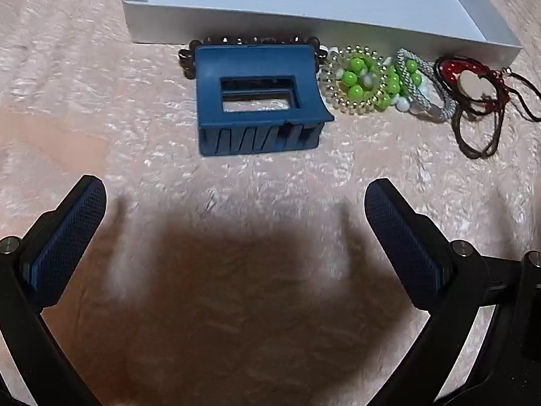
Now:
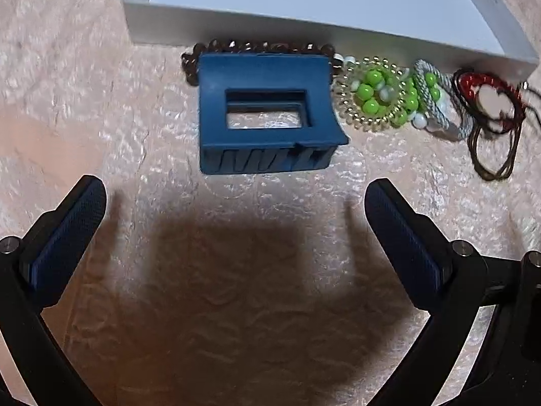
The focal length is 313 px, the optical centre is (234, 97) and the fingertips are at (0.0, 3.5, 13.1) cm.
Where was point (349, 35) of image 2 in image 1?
[334, 27]
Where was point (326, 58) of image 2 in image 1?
[312, 48]
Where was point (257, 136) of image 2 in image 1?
[250, 117]
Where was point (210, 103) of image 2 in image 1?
[207, 89]
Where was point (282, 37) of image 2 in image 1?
[272, 31]
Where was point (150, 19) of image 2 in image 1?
[149, 19]
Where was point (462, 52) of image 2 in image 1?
[444, 40]
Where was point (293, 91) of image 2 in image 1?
[282, 78]
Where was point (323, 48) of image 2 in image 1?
[309, 40]
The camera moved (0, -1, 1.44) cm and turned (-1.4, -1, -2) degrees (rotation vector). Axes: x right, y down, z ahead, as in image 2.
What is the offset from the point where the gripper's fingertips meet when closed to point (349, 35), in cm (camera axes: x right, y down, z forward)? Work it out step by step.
Same point in image 1: (334, 27)
Lens distortion: small
Without the rotation = (334, 27) rotated by (1.4, 1, 2) degrees = (343, 22)
Shift in y = 22 - 35 = -13 px
Pixels from centre = 22 - 97 = -75 px
Depth = (focal length * move down - pixels from centre * move ahead) / shift = (313 * (-1) - (-75) * 1.44) / (-13) = (-313 - (-108)) / (-13) = -205 / (-13) = 15.8 cm
Right of the camera ~ 6.2 cm
Down from the camera ~ -3.4 cm
Offset = (right, down, depth) - fingertips = (6.2, -3.4, 15.8) - (0.0, 3.5, 13.1) = (6.2, -6.9, 2.7) cm
Is that point where the fingertips would close? no
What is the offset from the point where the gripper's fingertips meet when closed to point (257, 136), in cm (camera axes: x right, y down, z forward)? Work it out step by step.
Same point in image 1: (250, 117)
Lens distortion: small
Without the rotation = (250, 117) rotated by (1.4, 1, 2) degrees = (255, 110)
Shift in y = 110 - 136 = -26 px
Pixels from centre = 110 - 97 = 13 px
Depth = (focal length * move down - pixels from centre * move ahead) / shift = (313 * (-1) - 13 * 1.44) / (-26) = (-313 - 18.72) / (-26) = -331.72 / (-26) = 12.8 cm
Right of the camera = (x - centre x) * depth / focal length = (257 - 234) * 12.8 / 313 = 0.9 cm
Down from the camera = (y - centre y) * depth / focal length = (136 - 97) * 12.8 / 313 = 1.6 cm
Offset = (right, down, depth) - fingertips = (0.9, 1.6, 12.8) - (0.0, 3.5, 13.1) = (0.9, -1.9, -0.3) cm
Is that point where the fingertips would close? no
